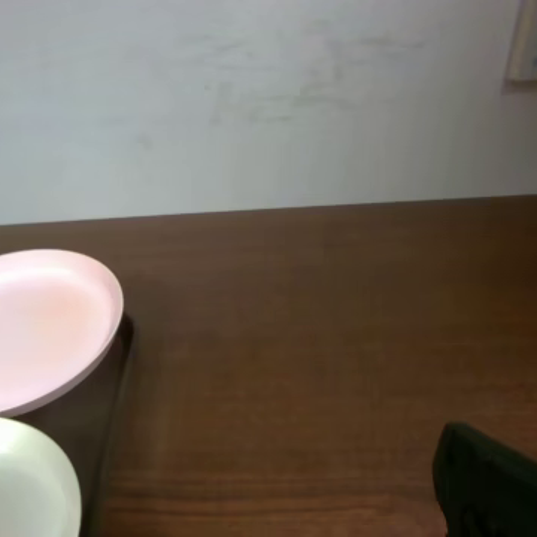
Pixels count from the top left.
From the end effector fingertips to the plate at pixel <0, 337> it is 34.6 cm.
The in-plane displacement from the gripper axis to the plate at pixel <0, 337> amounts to 16.6 cm left and 14.8 cm down.
